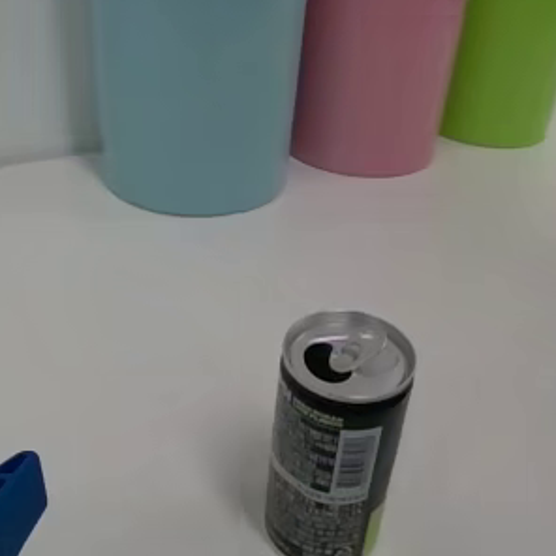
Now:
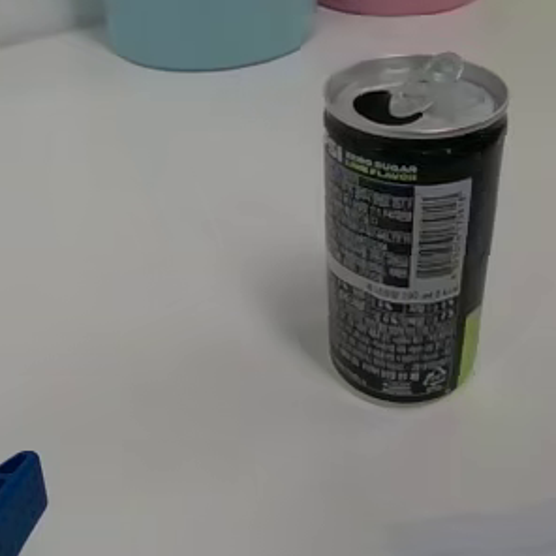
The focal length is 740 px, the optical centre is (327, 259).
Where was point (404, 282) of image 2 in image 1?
[326, 489]
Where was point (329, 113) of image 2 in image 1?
[284, 365]
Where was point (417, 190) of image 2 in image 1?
[342, 433]
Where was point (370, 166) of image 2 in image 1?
[310, 411]
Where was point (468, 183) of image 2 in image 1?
[379, 429]
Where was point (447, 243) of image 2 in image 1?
[360, 466]
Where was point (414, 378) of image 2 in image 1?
[327, 553]
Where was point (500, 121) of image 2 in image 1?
[407, 386]
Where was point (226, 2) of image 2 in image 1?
[212, 164]
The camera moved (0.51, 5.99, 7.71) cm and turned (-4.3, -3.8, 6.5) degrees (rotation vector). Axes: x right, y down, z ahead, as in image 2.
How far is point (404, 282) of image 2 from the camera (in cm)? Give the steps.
Match in image 1: (326, 489)
Lens distortion: small
Corrected for the turn = (326, 489) rotated by (4.3, 3.8, -6.5) degrees = (397, 426)
Shift in y = 426 − 282 = 144 px
Pixels from centre = 426 − 259 = 167 px
Depth = (focal length × move down − pixels from centre × move ahead) / shift = (740 × 5.99 − 167 × 7.71) / 144 = (4432.6 − 1287.57) / 144 = 3145.03 / 144 = 21.8 cm
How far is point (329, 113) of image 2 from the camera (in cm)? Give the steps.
Match in image 1: (284, 365)
Lens distortion: small
Corrected for the turn = (284, 365) rotated by (4.3, 3.8, -6.5) degrees = (342, 310)
Shift in y = 310 − 113 = 197 px
Pixels from centre = 310 − 259 = 51 px
Depth = (focal length × move down − pixels from centre × move ahead) / shift = (740 × 5.99 − 51 × 7.71) / 197 = (4432.6 − 393.21) / 197 = 4039.39 / 197 = 20.5 cm
